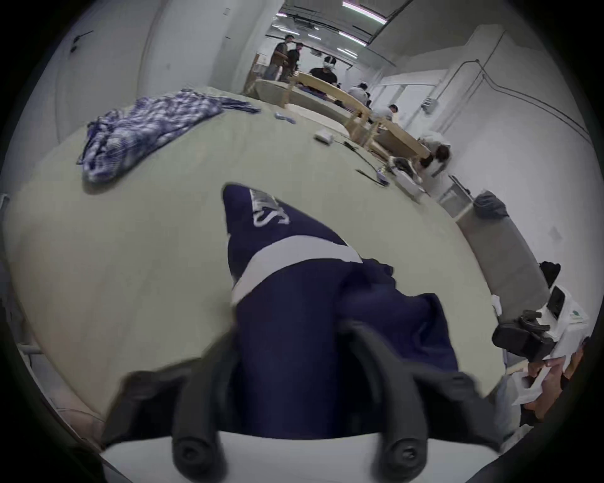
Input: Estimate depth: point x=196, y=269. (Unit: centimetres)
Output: 16.3 cm.
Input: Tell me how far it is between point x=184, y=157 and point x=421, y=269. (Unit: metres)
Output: 0.540 m.
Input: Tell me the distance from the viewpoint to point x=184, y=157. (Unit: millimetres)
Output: 254 mm.
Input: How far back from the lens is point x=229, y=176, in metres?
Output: 0.269 m.
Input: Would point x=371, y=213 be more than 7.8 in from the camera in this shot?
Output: Yes.
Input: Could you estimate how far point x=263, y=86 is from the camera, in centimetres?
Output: 134.2 cm.
